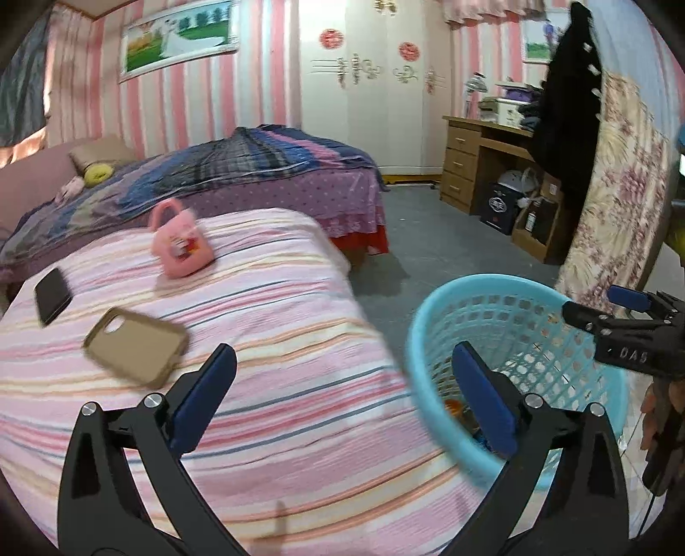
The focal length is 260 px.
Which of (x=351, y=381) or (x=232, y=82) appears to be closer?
(x=351, y=381)

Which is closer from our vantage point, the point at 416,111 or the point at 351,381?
the point at 351,381

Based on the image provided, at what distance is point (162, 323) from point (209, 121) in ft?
8.99

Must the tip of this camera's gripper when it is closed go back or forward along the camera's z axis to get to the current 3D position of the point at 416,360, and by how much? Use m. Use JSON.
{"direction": "forward", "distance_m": 0.055}

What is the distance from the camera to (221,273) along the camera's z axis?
0.976 ft

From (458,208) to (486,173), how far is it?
391 mm

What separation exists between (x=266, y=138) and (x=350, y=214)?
99.7 centimetres

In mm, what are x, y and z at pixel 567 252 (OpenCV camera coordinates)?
(1446, -129, 1237)

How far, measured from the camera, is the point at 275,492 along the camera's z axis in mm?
113

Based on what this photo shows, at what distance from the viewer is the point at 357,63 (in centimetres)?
177.3

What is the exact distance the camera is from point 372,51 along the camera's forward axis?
1.74 m

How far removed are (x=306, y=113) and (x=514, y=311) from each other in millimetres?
2186

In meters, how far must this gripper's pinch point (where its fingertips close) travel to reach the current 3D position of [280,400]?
0.08

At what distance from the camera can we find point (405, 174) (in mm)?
2489

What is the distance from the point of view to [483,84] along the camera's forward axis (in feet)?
4.83

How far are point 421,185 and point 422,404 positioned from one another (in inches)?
104.25

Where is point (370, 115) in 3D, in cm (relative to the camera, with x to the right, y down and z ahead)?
(25.9, -141.1, 208.1)

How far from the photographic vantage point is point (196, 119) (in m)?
2.06

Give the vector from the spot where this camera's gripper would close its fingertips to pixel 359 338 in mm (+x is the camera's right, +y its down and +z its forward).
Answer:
(16, 23, 95)

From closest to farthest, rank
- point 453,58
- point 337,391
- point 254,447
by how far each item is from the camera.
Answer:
point 254,447
point 337,391
point 453,58

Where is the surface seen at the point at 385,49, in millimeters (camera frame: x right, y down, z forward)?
(394, -2025, 1750)

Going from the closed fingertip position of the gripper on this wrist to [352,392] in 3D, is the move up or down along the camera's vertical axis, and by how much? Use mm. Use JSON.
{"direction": "down", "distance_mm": 52}

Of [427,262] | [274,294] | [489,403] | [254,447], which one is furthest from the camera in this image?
[427,262]

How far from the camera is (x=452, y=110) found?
224.6 cm

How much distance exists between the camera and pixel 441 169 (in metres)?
2.58

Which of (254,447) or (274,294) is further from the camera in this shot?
(274,294)

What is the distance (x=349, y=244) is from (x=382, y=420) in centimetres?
90.8
